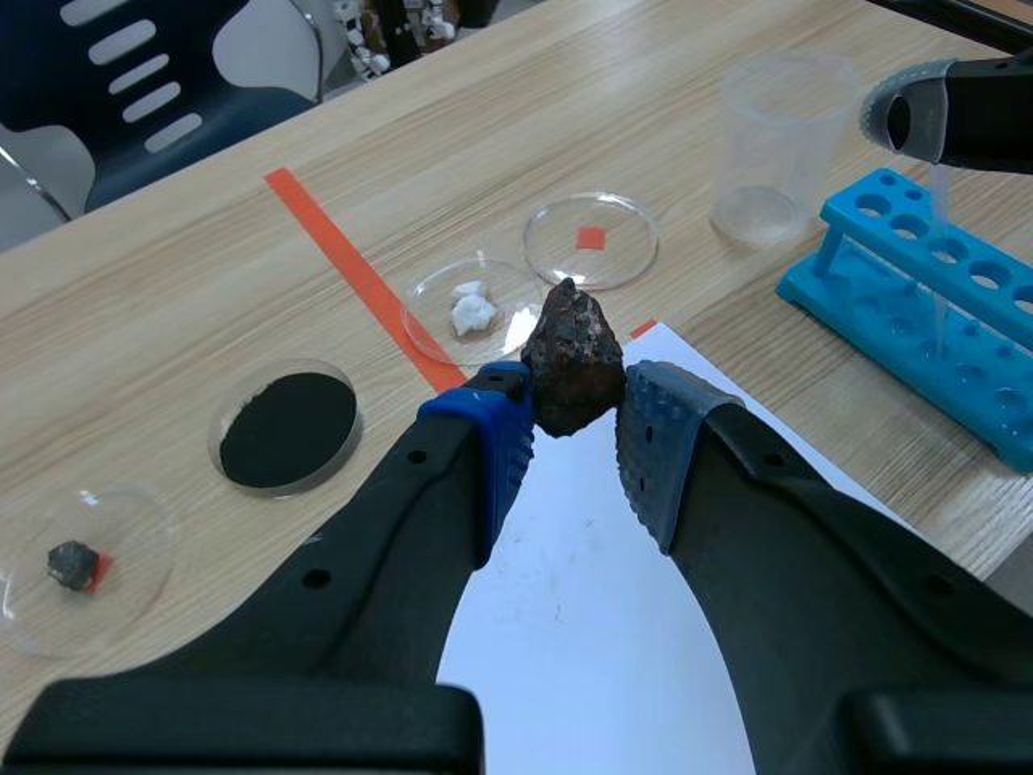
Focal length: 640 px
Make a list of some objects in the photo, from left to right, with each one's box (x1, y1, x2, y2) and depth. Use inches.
dark blue chair: [0, 0, 313, 212], 35.4 in
clear petri dish: [0, 489, 174, 657], 13.3 in
clear petri dish: [208, 358, 362, 497], 14.4 in
black powder: [220, 373, 357, 489], 14.4 in
clear petri dish: [402, 255, 544, 367], 16.2 in
white paper sheet: [439, 326, 896, 775], 11.4 in
white chunk: [452, 294, 496, 337], 15.4 in
white chunk: [452, 281, 487, 300], 15.9 in
clear petri dish: [523, 192, 659, 291], 17.1 in
clear plastic cup: [712, 52, 862, 245], 15.6 in
blue test tube rack: [778, 170, 1033, 473], 13.9 in

